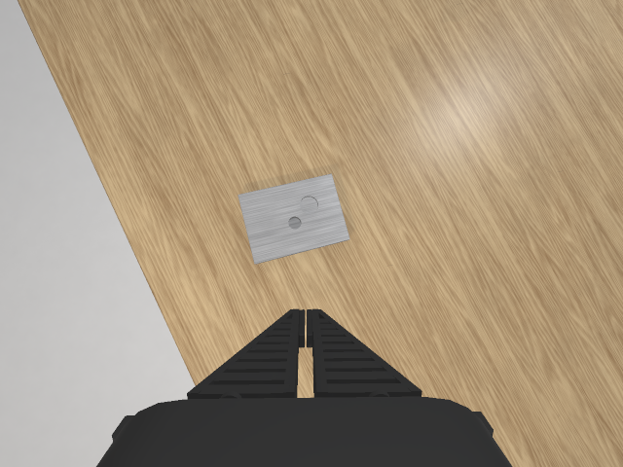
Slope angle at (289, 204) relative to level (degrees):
0 degrees
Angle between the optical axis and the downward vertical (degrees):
9 degrees
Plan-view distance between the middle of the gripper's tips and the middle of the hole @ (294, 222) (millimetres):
71 mm
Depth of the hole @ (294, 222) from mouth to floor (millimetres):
8 mm
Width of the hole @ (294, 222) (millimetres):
14 mm
